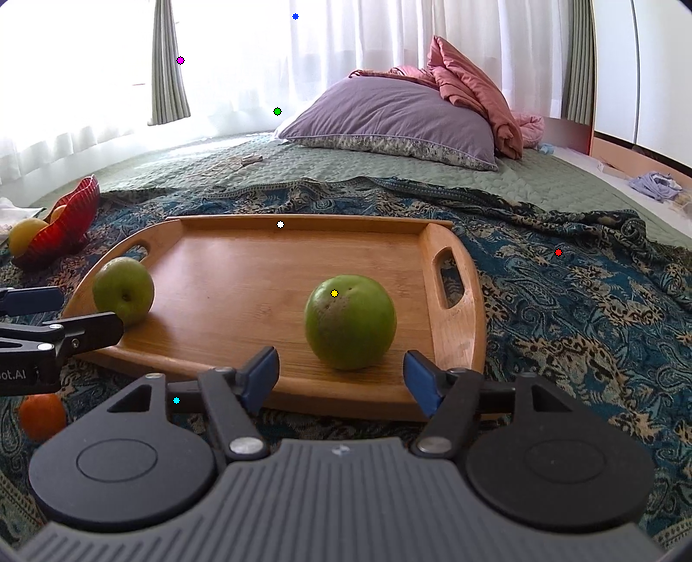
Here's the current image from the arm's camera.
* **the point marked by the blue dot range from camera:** 121.5 centimeters
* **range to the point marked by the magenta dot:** 133.1 centimeters
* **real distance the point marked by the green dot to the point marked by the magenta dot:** 68.2 centimeters
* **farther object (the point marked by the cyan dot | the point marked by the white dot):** The point marked by the white dot
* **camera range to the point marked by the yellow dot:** 18.3 centimeters
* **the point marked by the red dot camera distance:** 33.9 centimeters
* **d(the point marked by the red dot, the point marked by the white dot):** 35.1 centimeters
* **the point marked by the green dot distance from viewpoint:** 152.9 centimeters
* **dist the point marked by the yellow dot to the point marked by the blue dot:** 168.7 centimeters
